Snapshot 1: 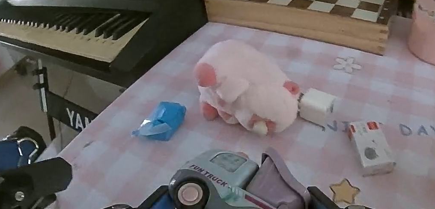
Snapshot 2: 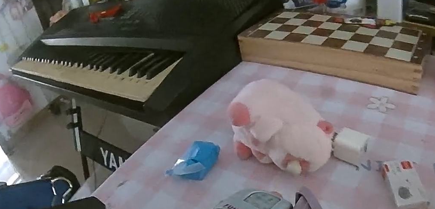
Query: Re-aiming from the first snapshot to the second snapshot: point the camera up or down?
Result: up
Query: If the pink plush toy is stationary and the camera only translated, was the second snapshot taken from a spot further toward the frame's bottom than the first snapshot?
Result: no
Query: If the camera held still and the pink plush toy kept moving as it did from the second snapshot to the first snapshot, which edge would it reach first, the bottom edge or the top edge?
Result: the top edge
